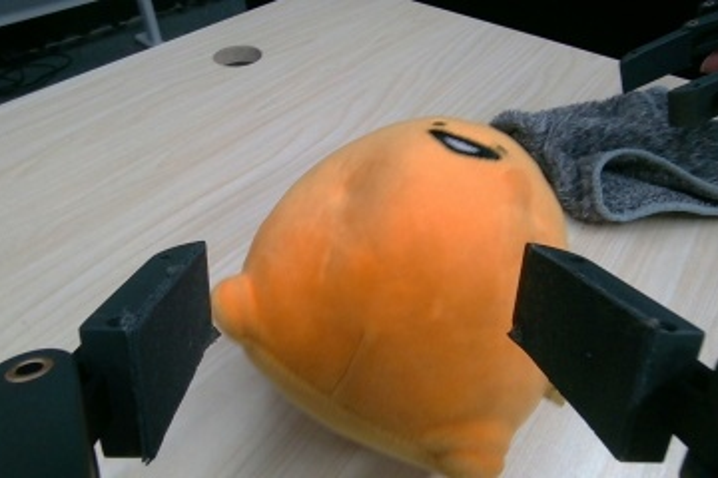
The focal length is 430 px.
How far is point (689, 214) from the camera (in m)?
0.277
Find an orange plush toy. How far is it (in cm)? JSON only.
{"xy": [363, 305], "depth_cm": 12.8}
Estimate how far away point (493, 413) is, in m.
0.128
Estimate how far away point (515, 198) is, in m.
0.142
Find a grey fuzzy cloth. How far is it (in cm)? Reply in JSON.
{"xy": [631, 168], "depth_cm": 27.1}
